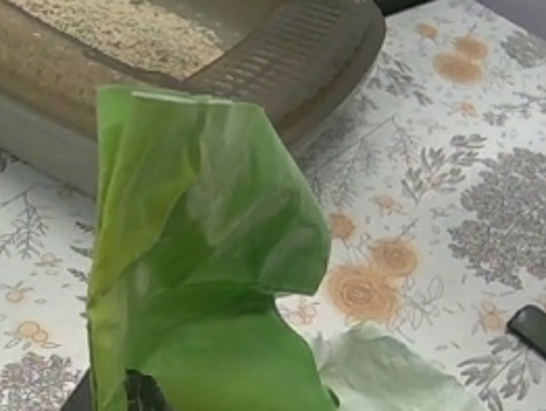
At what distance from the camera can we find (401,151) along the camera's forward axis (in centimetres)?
60.6

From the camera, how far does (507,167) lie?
2.040 ft

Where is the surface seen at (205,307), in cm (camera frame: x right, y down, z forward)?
(-1.4, 2.0, 16.2)

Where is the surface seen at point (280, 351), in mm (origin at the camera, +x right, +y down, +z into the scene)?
(1, 33, 188)

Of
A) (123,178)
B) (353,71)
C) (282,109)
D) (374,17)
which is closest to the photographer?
(123,178)

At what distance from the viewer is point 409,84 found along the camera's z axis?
2.213 ft

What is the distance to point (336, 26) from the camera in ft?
1.799

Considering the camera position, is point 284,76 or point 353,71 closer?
point 284,76

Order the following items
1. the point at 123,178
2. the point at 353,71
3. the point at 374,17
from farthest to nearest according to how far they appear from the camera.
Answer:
the point at 374,17 → the point at 353,71 → the point at 123,178

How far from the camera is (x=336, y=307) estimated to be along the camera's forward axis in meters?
0.481

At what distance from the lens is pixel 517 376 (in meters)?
0.477

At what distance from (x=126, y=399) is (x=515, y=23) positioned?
77.3 centimetres

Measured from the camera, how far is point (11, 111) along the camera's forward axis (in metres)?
0.463

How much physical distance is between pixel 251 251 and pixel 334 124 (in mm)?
461

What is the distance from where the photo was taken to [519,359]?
0.487 meters

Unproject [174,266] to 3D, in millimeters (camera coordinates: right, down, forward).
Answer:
(-16, 10, 133)

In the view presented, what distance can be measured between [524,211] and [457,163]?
0.185 ft

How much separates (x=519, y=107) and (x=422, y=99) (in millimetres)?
80

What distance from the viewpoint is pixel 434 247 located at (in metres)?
0.539

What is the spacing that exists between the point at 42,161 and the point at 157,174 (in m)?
0.401

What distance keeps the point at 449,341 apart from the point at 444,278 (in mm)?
50

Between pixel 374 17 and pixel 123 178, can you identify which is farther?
pixel 374 17
